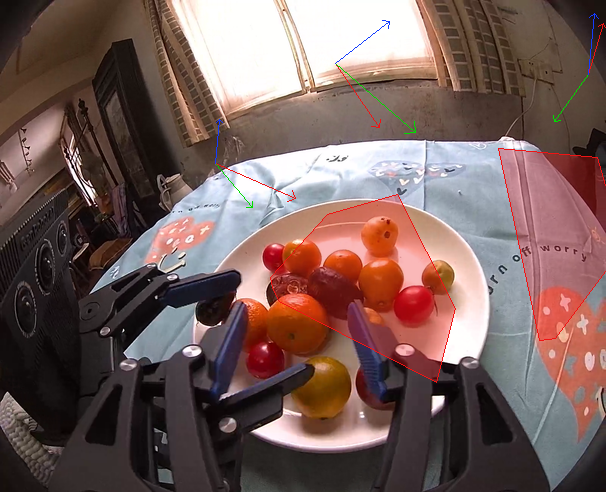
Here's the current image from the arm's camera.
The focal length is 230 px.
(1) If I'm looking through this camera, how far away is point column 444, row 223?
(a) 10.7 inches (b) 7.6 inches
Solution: b
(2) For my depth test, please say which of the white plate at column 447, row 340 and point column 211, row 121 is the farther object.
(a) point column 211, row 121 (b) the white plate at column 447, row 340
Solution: a
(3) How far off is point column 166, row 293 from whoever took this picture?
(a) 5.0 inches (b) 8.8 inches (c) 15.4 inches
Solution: a
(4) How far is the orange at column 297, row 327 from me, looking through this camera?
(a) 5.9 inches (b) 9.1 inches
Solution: a
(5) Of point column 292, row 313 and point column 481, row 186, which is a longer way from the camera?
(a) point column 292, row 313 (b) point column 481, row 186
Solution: b
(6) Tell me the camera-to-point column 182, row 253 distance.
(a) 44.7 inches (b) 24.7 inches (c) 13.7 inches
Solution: c
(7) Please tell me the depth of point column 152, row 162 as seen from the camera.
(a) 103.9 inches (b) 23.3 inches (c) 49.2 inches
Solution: c
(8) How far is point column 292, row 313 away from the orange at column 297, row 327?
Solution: 0.4 inches
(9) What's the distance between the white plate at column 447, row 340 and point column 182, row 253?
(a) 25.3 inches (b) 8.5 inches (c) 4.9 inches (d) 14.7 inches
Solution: d
